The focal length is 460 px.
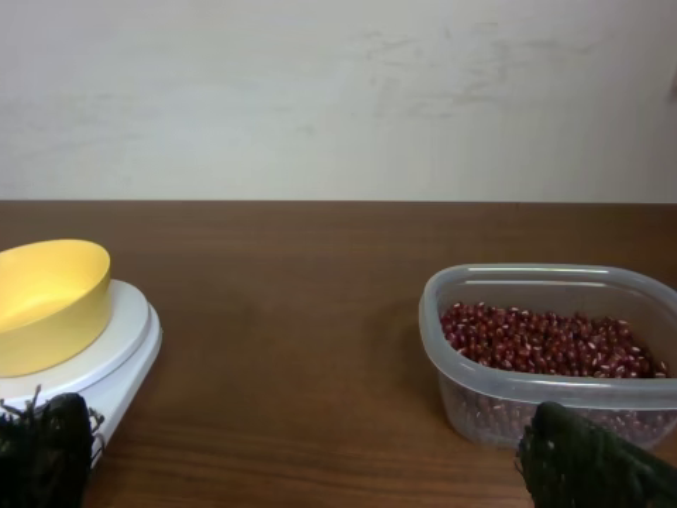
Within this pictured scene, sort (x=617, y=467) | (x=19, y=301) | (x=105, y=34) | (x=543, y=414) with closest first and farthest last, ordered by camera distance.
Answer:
(x=617, y=467) → (x=543, y=414) → (x=19, y=301) → (x=105, y=34)

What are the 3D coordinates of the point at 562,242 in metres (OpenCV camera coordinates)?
(0.245, -0.013, 0.515)

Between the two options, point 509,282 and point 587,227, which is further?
point 587,227

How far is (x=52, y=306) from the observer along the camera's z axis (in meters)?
0.351

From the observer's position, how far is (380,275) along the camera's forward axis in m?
0.462

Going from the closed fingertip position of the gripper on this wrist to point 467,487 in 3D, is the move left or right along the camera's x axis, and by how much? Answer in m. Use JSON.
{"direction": "right", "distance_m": 0.079}

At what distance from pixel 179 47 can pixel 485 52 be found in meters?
0.362

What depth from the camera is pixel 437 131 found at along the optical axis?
0.576m

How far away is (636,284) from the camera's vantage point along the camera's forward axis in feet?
1.038

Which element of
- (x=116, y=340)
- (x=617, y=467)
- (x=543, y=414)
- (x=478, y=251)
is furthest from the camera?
(x=478, y=251)

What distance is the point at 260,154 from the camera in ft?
1.983

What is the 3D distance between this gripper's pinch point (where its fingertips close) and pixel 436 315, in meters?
0.202

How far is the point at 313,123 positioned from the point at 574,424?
539 millimetres

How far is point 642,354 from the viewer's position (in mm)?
301

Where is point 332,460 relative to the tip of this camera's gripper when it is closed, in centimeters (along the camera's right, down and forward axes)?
(0.1, 9.2, 18.6)

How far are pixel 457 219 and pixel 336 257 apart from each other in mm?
172

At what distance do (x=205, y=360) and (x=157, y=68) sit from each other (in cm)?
39.4

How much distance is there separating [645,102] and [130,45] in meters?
0.616

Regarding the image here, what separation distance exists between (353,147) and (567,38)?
0.267 meters

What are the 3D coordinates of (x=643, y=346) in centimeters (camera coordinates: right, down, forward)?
(19.9, 6.0, 30.8)

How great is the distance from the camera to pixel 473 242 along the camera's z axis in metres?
0.518

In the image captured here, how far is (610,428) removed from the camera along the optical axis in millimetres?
250

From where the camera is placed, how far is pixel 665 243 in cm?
51.1

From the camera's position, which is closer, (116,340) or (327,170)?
(116,340)

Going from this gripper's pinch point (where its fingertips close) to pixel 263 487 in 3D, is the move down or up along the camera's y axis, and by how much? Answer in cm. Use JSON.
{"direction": "down", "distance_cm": 10.2}

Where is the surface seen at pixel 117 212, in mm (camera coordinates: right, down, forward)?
(-305, -57, 614)

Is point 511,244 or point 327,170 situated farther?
point 327,170
